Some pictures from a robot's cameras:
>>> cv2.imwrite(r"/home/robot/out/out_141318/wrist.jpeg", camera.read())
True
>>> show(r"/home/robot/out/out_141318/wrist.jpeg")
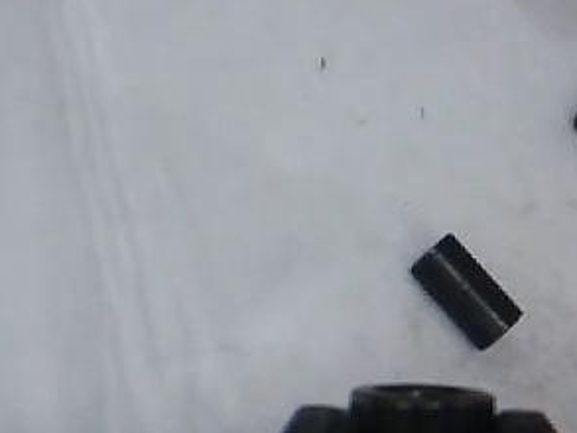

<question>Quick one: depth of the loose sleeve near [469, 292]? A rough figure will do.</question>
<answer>approximately 29 cm</answer>
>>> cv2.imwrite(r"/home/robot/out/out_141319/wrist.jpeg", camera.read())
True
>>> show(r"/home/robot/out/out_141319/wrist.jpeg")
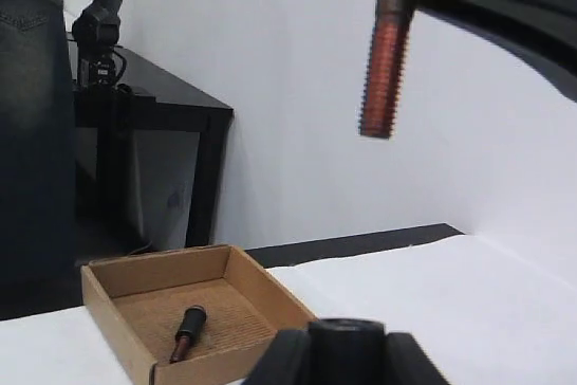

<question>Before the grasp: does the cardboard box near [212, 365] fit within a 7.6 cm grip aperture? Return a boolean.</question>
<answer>false</answer>
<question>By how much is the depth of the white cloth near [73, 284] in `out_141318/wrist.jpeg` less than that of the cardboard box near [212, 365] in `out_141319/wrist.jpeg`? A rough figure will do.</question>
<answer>15 cm</answer>
